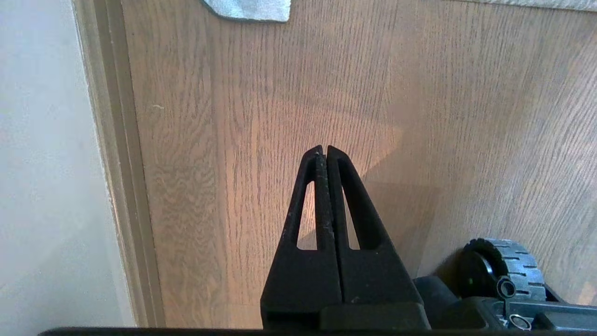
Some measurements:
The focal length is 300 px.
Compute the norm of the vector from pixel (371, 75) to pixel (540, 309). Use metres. Approximately 0.368 metres.
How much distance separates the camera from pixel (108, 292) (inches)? Approximately 18.2 inches.
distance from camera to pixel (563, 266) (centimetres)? Approximately 56.4 centimetres.
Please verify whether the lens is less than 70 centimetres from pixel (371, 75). Yes.
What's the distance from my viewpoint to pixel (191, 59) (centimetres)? Approximately 42.9 centimetres.
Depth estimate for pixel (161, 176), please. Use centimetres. Approximately 50.2 centimetres.
